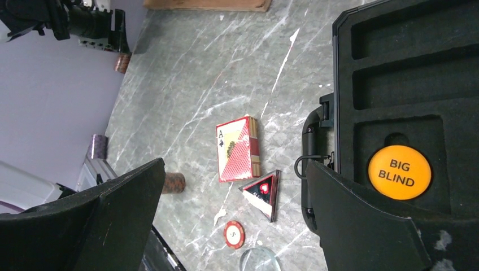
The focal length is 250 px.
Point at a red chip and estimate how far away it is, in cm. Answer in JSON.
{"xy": [234, 234], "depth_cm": 36.5}
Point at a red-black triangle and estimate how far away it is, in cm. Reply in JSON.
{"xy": [262, 192], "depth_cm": 34.0}
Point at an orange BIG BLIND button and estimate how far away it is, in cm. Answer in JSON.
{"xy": [399, 172], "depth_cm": 21.8}
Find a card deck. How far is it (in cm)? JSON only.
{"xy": [237, 149], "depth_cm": 36.2}
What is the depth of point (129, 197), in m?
0.105
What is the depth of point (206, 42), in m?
0.482
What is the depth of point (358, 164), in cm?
23.3
